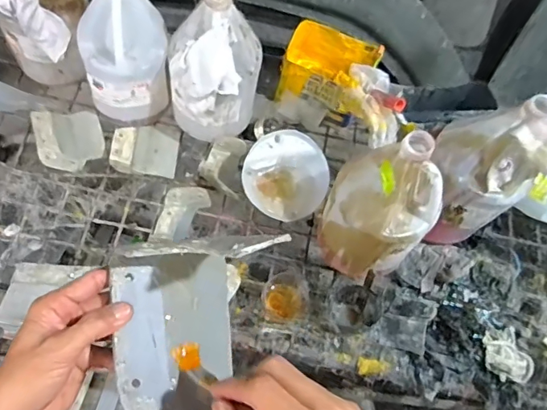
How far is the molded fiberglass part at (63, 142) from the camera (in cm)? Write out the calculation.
Edge pixels: (34, 140), (105, 140)
Physical span ≈ 13.0 cm
Apparent span = 105 - 34 = 71 px
Focal length ≈ 470 px
Distance from the camera = focal length × physical span / apparent span = 470 × 13.0 / 71 = 86.1 cm
